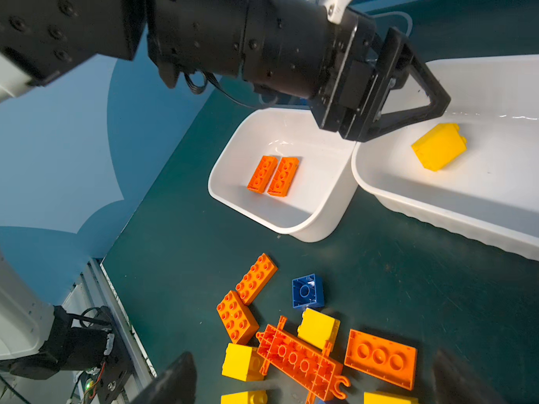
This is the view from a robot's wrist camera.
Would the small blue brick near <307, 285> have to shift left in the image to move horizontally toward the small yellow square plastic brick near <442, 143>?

no

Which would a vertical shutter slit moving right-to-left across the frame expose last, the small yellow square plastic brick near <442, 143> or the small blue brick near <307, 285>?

the small blue brick

